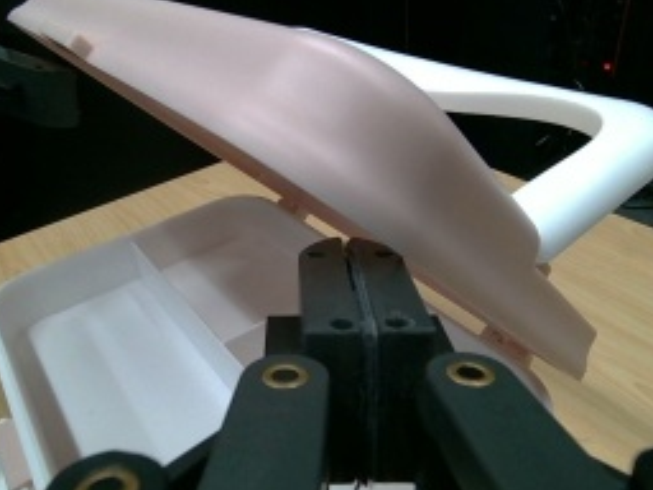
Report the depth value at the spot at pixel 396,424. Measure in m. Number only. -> 0.077
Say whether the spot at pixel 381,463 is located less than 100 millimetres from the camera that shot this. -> yes
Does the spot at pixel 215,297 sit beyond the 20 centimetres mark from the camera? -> yes
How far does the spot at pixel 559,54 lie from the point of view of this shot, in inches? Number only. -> 70.4
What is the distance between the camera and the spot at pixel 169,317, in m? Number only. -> 0.270
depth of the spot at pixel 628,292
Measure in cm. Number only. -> 43.3
